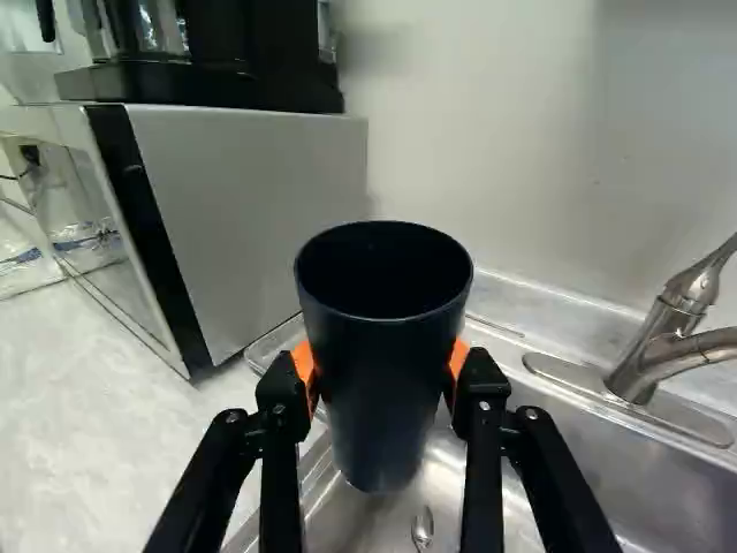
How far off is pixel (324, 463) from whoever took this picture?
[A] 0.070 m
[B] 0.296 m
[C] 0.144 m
B
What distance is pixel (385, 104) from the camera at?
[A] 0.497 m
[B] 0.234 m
A
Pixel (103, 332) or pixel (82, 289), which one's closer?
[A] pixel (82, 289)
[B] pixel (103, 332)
B
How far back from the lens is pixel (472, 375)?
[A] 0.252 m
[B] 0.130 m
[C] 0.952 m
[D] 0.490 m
B
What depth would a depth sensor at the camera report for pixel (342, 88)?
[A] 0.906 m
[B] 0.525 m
B
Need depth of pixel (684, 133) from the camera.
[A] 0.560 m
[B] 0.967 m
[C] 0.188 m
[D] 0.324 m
D
